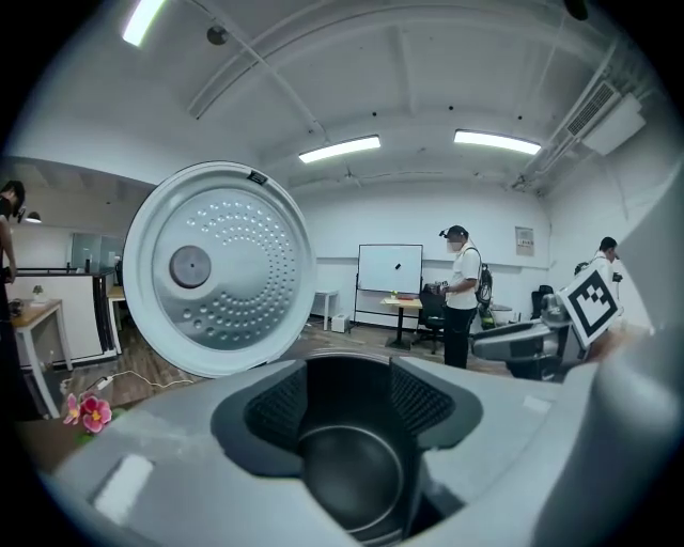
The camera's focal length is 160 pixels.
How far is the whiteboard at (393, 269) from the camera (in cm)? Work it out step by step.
Real size ≈ 116.4 cm
Endpoints: (358, 269), (421, 269)
Size in the image = 421 − 358 = 63 px
Distance = focal length × real size / size in the image = 160 × 116.4 / 63 = 295.6 cm
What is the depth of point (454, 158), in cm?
211.7
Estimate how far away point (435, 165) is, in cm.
234.7
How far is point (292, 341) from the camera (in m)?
0.238
